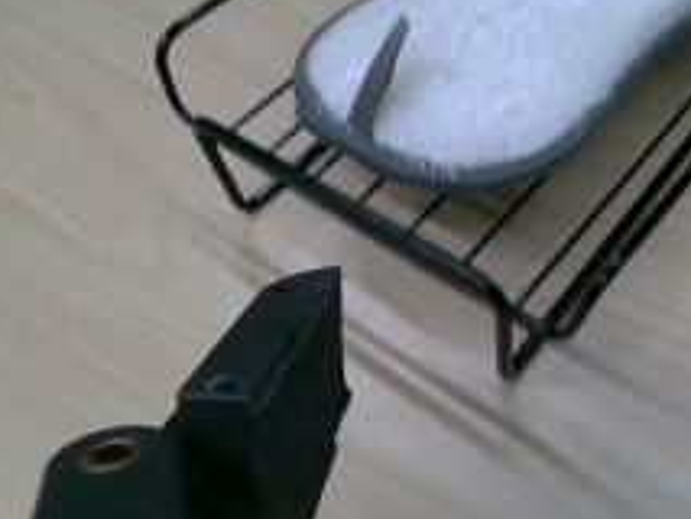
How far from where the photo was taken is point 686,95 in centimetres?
23.4

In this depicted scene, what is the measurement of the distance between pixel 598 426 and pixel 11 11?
0.311 meters

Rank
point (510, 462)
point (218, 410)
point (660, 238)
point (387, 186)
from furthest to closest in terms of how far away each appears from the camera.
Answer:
point (387, 186)
point (660, 238)
point (510, 462)
point (218, 410)

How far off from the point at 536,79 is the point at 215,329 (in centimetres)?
11.7

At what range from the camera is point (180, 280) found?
231mm

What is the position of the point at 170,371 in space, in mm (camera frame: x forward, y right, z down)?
(212, -49, 32)

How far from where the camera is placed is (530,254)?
209 mm

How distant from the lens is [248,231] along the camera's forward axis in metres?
0.237

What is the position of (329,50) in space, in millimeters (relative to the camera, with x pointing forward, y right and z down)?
(206, -4, -60)

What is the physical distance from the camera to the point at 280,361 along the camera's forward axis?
7.8 cm

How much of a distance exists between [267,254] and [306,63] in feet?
0.199

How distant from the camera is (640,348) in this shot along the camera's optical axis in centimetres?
18.4

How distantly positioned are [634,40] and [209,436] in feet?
0.538

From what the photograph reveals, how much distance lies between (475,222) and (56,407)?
133mm

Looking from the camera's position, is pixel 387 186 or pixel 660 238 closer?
pixel 660 238

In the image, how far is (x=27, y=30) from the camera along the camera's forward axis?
330 millimetres

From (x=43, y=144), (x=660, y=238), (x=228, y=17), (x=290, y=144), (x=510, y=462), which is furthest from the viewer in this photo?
(x=228, y=17)

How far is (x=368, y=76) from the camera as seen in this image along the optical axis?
0.187 metres

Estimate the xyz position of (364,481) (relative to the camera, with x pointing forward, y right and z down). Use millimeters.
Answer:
(180, 5, 56)

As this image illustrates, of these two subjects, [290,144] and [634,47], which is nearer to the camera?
[634,47]

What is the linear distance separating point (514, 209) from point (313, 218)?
0.214 ft

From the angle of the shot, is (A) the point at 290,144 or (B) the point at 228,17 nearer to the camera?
(A) the point at 290,144

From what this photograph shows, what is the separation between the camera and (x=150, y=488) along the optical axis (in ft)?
0.213
